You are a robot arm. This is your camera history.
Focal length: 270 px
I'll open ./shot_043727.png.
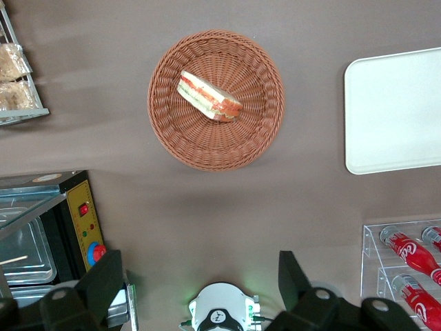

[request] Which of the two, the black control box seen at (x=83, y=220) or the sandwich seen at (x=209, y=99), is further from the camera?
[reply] black control box
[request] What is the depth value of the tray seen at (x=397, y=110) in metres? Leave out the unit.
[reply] 0.612
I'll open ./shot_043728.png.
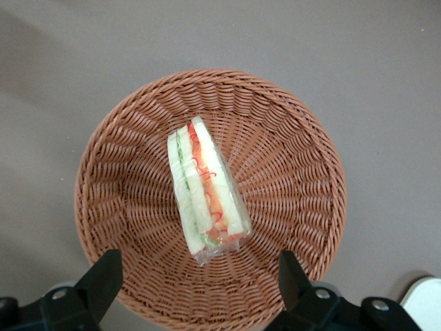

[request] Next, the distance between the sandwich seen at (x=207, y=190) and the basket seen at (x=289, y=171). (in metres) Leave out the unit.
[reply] 0.134
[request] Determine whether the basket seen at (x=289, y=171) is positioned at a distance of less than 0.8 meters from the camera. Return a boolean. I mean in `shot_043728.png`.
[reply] true
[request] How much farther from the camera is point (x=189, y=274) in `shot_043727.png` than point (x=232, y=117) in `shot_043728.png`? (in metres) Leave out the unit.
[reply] 0.433
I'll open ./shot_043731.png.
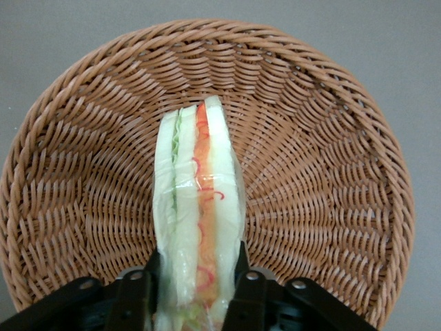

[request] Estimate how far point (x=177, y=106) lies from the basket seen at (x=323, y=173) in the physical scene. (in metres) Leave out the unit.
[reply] 0.136
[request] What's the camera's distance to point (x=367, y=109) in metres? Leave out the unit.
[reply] 0.182
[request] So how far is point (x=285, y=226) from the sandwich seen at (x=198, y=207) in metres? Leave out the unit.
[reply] 0.113
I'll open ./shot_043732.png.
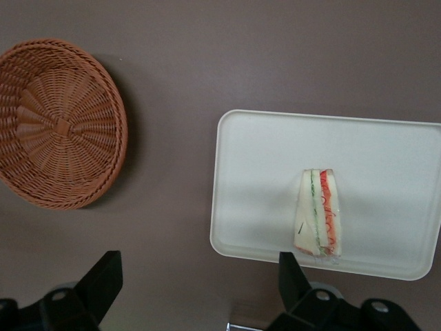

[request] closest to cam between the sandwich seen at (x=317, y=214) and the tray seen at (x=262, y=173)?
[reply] sandwich
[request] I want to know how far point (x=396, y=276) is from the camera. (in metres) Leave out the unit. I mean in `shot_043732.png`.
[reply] 0.459
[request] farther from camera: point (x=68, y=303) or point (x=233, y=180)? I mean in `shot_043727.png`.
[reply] point (x=233, y=180)
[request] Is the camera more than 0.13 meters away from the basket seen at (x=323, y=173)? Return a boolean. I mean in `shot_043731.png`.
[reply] true
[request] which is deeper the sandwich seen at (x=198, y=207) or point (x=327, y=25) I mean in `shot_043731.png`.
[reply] point (x=327, y=25)
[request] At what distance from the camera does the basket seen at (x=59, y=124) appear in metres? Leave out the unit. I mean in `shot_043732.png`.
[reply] 0.497
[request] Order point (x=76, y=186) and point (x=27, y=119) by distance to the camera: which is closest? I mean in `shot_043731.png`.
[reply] point (x=27, y=119)
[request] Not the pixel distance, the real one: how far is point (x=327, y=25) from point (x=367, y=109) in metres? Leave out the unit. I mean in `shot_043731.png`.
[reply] 0.098
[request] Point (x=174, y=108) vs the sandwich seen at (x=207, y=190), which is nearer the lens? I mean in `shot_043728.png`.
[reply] sandwich seen at (x=207, y=190)
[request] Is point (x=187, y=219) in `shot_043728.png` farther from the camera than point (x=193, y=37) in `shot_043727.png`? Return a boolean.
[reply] false
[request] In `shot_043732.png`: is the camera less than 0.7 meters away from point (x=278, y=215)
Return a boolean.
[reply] true
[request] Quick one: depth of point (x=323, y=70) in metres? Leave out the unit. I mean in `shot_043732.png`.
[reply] 0.432
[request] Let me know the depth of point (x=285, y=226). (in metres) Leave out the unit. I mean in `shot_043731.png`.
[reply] 0.228
